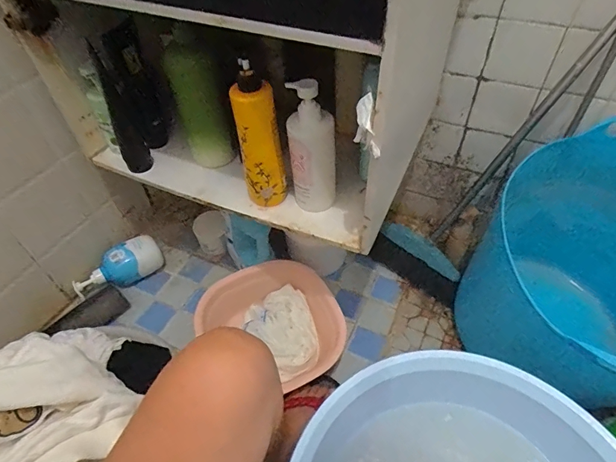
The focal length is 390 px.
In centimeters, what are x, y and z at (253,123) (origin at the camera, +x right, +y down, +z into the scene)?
(-7.4, -14.6, 52.9)

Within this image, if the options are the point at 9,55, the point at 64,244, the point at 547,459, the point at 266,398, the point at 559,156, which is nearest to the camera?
the point at 266,398

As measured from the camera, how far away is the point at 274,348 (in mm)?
801

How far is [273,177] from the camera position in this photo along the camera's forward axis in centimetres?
60.0

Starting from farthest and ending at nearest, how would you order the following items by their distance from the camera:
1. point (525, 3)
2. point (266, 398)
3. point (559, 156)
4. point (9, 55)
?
1. point (559, 156)
2. point (525, 3)
3. point (9, 55)
4. point (266, 398)

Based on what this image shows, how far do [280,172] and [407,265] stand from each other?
19.70 inches

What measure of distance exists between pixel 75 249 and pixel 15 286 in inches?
5.31

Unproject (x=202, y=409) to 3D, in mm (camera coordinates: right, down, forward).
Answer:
(-94, 160, 348)

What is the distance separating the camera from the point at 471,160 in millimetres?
904

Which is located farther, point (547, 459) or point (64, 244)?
point (64, 244)

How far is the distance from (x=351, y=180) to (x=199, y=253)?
0.55 m

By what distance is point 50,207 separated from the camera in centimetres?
79.7

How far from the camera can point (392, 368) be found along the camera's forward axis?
0.50 m

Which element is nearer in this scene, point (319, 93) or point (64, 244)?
point (319, 93)

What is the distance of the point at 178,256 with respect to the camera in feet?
3.32

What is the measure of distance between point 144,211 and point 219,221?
22.3 cm

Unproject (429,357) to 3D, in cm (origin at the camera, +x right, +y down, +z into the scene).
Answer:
(15.8, 16.4, 50.6)

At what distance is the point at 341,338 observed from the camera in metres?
0.76

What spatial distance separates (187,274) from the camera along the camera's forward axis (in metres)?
1.02

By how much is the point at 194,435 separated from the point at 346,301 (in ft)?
2.05

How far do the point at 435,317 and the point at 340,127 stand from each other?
54.4 centimetres

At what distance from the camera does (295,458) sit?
427mm

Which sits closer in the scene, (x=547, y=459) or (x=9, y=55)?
(x=547, y=459)
